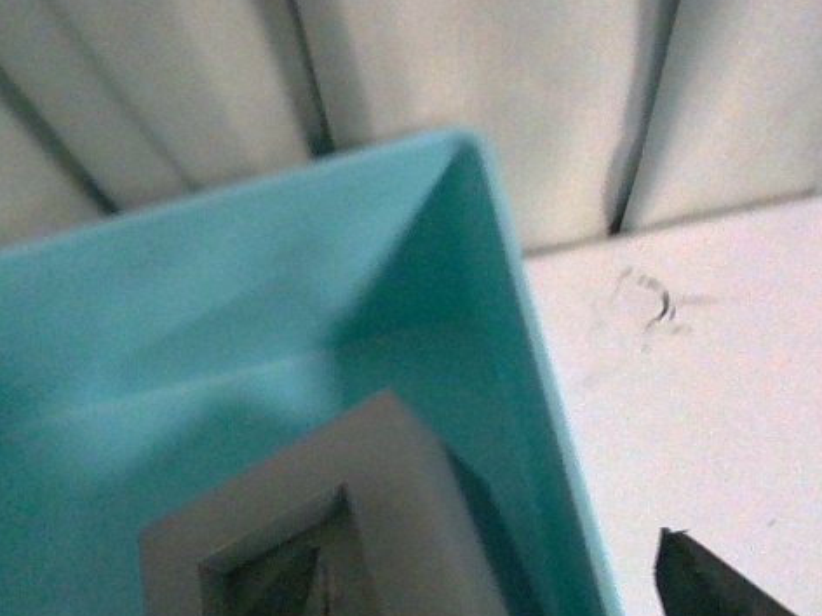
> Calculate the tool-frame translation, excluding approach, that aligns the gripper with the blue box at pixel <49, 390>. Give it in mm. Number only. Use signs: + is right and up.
-169, -84
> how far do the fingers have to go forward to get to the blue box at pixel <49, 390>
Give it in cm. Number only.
19.5
